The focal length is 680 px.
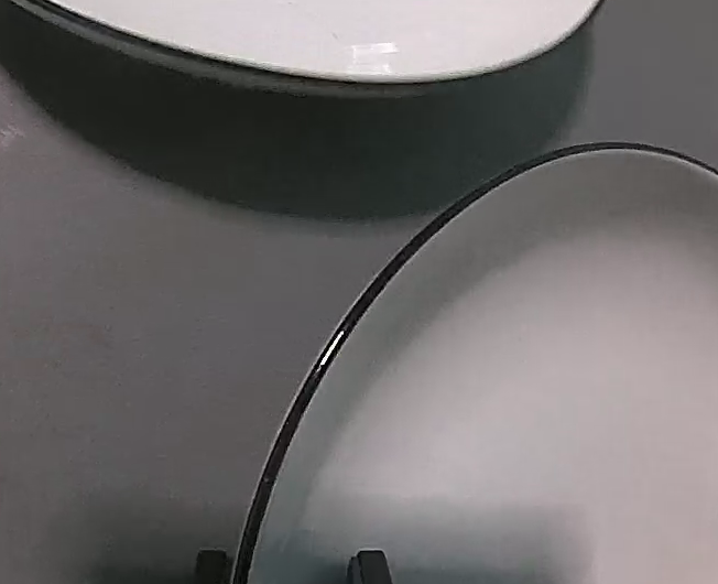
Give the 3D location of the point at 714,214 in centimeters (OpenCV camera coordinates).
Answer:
(7.5, -1.9, 12.8)

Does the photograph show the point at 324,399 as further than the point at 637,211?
No

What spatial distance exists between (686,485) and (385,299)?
99mm

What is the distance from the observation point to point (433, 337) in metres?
0.120

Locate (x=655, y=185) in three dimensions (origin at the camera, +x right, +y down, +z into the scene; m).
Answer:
(0.058, -0.022, 0.123)

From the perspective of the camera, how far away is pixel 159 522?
0.381ft

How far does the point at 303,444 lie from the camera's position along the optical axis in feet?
0.339

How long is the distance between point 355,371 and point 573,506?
6.4 centimetres

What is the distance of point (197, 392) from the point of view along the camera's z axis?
12.2 cm

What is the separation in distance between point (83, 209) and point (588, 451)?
115 millimetres

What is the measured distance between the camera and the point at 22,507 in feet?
0.351

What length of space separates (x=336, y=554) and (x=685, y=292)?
0.312 feet

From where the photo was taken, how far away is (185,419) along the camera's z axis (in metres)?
0.121

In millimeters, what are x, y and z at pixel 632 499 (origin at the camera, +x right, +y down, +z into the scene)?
(65, 46, 144)

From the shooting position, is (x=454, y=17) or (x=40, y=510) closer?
(x=40, y=510)

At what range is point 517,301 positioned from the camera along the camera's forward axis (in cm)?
12.7

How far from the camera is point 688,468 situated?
0.149 m

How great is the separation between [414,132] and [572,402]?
0.220ft

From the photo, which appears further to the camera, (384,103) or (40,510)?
(384,103)

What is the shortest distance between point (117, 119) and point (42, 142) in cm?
1.5

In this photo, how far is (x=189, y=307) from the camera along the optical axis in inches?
4.87
